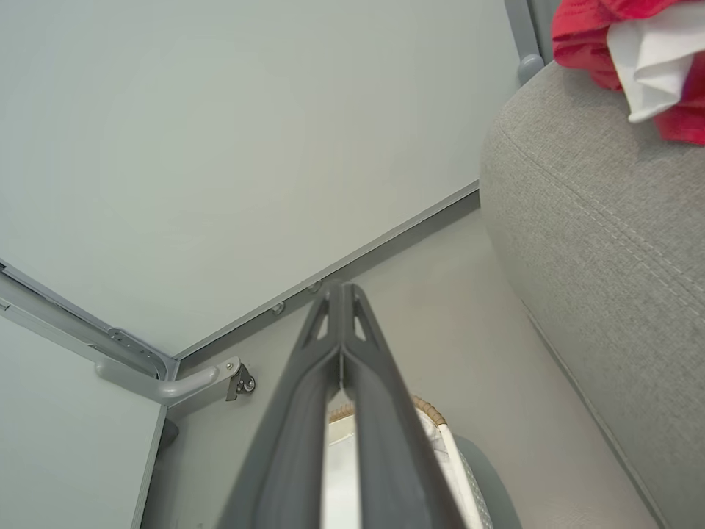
(1) how much further back is the spot at (98, 89) compared to the spot at (690, 237)
(Unit: m)
Solution: 0.308 metres
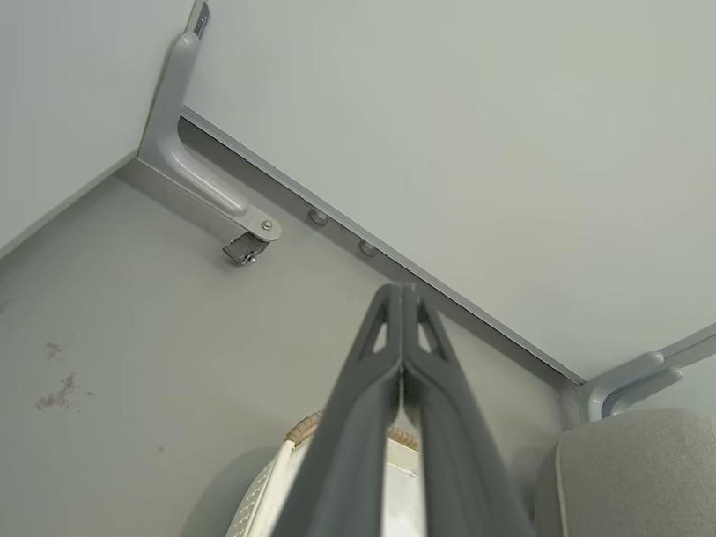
(2) how much further back is the spot at (454, 279) compared to the spot at (63, 178)
(Unit: m)
Solution: 0.339 metres
